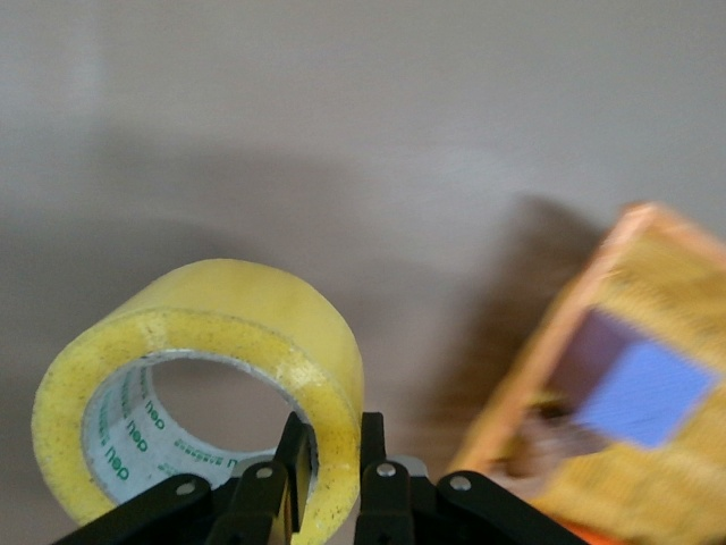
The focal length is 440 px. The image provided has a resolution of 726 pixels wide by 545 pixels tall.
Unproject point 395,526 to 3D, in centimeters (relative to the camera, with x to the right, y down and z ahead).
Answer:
(0.6, 5.1, 8.8)

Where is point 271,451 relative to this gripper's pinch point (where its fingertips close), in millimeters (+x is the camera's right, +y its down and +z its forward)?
(-34, 24, 44)

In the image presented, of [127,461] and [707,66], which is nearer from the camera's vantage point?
[127,461]

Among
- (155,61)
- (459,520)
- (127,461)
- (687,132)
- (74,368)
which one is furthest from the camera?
(687,132)

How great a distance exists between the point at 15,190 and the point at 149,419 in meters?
0.201

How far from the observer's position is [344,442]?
14.1 cm

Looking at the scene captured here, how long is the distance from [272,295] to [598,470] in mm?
315

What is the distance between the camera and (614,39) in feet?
0.899

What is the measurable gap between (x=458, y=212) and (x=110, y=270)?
0.774ft

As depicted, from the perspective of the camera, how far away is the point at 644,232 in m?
0.233

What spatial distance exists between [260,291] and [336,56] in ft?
0.616

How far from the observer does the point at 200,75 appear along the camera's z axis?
270 millimetres

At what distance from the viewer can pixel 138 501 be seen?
0.341 ft

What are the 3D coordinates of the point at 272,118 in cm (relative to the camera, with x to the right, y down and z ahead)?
(-5.9, -9.8, 27.7)

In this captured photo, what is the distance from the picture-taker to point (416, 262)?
0.978 ft

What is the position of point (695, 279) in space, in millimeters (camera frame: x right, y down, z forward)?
(190, 3, 251)

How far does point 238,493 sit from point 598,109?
11.79 inches

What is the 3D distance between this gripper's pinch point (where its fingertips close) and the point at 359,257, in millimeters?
151

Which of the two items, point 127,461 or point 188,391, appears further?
point 188,391

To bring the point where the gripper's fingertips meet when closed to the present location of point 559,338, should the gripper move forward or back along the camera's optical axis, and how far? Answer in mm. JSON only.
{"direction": "forward", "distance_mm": 78}

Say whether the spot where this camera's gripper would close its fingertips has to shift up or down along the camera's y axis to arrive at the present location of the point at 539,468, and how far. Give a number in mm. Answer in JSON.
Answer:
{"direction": "down", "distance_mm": 74}

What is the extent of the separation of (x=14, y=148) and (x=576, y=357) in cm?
37.9

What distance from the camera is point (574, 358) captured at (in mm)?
278

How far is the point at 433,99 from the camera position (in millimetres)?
278

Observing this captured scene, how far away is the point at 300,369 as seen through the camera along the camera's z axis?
13.4 centimetres

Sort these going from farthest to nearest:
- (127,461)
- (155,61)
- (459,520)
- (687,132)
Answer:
(687,132)
(155,61)
(127,461)
(459,520)

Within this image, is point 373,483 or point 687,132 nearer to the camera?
point 373,483
